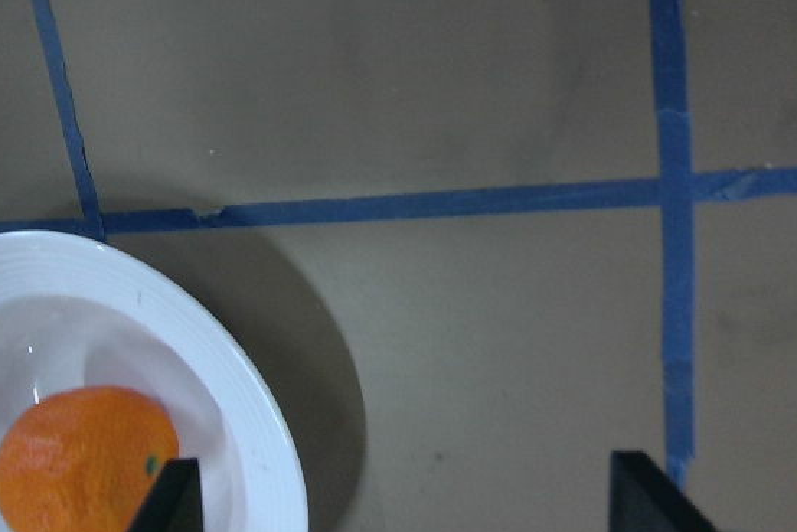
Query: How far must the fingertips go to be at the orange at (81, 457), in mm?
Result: 174 mm from the fingertips.
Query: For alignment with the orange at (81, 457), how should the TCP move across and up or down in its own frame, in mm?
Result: It's 124 mm left and 47 mm down in the gripper's frame.
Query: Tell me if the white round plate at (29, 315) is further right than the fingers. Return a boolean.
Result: false
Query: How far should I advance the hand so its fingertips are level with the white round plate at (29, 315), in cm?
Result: About 15.5 cm, forward only.
